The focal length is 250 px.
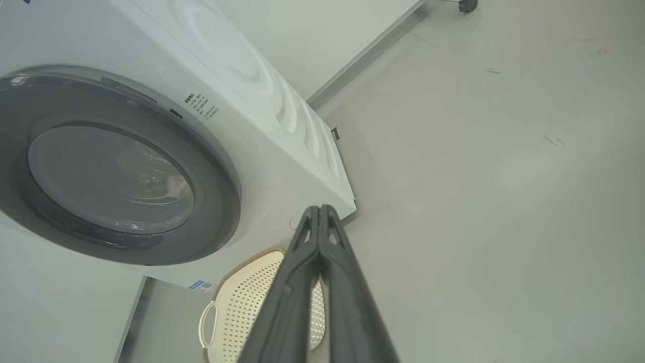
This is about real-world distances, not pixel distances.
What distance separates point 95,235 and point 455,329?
0.672 metres

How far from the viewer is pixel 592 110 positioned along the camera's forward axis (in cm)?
43.3

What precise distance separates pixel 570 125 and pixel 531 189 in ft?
0.479

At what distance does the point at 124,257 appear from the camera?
19.62 inches

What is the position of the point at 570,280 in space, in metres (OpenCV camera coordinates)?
(0.357, 0.145, 0.337)

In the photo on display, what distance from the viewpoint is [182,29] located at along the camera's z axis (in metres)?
0.339

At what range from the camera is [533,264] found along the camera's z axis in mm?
377

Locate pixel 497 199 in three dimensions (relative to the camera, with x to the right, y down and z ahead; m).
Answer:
(0.334, 0.039, 0.464)

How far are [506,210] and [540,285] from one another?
0.135 m

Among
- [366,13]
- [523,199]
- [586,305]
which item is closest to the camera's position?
[586,305]

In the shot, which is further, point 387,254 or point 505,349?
point 387,254

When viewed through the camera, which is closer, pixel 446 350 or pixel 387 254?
pixel 446 350

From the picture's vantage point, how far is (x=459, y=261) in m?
0.452

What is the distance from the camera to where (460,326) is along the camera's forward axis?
1.297 feet

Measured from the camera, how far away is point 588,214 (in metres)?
0.364

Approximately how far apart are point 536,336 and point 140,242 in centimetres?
69.2

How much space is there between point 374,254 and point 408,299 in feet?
0.393

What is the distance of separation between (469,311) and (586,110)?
42.7cm

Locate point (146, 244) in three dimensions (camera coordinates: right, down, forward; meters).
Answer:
(-0.356, 0.134, 0.505)

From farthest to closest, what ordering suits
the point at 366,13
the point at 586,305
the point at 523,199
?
the point at 366,13
the point at 523,199
the point at 586,305

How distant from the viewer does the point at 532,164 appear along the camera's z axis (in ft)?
1.480

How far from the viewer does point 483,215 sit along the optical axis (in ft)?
1.534
